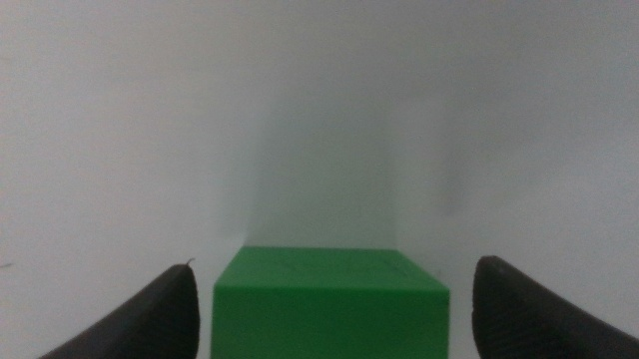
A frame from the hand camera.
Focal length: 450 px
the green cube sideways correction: left by 0.7 centimeters
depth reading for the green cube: 10.5 centimeters
